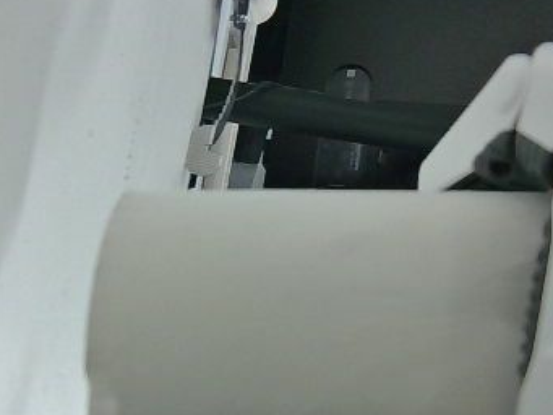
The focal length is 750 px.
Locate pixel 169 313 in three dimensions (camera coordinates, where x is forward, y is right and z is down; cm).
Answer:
(11.5, -1.6, 1.6)

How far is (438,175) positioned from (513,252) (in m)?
0.023

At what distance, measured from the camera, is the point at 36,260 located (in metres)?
0.258

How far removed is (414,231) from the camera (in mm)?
114

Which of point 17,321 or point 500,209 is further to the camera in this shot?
point 17,321

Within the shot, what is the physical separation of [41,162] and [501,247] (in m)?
0.179

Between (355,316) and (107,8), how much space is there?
0.729 ft

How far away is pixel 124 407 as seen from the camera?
112 mm

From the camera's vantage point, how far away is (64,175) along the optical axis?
27.4 cm

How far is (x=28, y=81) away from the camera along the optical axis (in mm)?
234

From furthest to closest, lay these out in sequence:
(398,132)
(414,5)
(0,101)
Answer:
(414,5) > (398,132) > (0,101)

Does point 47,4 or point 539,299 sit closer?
point 539,299

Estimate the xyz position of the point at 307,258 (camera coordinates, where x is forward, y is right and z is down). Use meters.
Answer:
(0.114, 0.005, 0.008)

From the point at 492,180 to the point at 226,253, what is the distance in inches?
1.73

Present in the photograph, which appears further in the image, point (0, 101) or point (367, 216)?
point (0, 101)

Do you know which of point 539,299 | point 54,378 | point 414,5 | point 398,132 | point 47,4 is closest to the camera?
point 539,299

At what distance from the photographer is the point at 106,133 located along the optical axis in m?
0.312

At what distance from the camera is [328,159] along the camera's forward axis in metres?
0.728

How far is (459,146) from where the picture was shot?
127mm

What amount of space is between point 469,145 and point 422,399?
4.2 centimetres

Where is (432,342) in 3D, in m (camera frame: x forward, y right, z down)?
(0.111, 0.023, 0.020)

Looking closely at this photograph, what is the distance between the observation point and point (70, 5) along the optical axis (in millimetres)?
260
